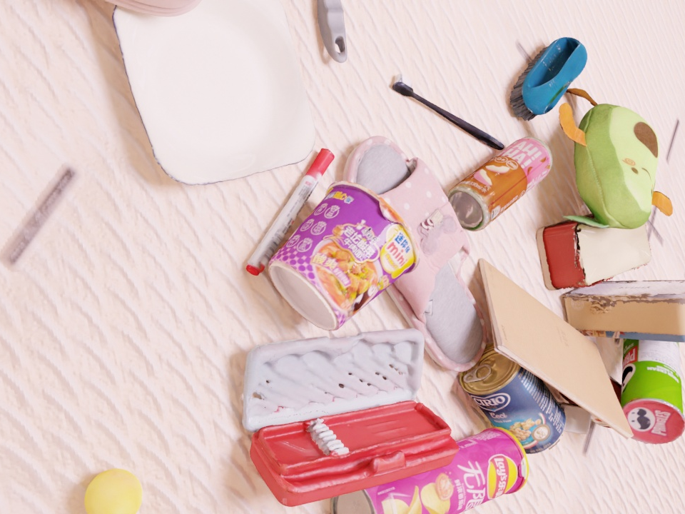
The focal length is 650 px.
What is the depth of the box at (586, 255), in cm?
86.0
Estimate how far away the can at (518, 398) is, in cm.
73.1
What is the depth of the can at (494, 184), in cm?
75.8
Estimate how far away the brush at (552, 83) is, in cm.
82.7
